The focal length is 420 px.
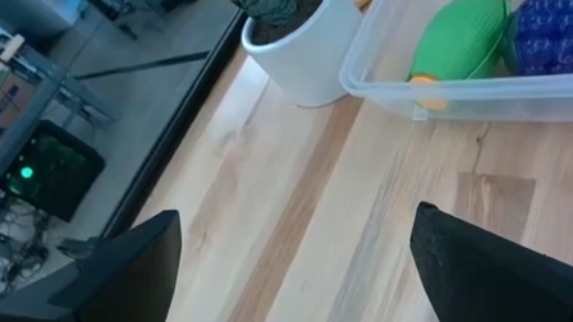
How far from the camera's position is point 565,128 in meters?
0.237

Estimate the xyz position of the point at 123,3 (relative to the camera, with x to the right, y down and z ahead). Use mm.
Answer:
(-1452, -1405, 3548)

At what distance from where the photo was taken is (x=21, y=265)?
8.611ft

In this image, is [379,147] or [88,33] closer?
[379,147]

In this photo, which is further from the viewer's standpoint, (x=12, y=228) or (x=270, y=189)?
(x=12, y=228)

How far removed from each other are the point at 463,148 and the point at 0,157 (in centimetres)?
286.2

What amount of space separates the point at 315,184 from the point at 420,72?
11.3 centimetres

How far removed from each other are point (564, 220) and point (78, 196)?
286.4 centimetres

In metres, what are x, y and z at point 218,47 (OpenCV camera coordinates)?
(-0.088, -0.145, 0.523)

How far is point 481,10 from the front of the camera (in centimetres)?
26.8

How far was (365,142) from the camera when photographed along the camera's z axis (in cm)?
31.5

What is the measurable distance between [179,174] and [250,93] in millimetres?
116

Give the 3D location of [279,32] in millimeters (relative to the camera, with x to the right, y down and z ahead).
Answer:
(-6, -104, 335)

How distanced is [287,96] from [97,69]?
13.996ft

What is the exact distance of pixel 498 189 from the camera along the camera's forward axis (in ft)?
0.787

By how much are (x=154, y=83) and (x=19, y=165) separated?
1.053 metres

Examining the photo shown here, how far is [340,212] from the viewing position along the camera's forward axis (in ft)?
0.964

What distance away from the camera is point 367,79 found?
29.6 centimetres

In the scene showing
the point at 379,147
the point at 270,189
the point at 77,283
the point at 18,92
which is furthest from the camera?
the point at 18,92

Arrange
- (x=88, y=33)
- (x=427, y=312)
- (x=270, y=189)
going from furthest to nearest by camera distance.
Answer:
(x=88, y=33), (x=270, y=189), (x=427, y=312)

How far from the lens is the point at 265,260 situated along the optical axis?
0.310m

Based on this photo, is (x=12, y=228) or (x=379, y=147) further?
(x=12, y=228)

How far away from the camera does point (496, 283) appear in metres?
0.076
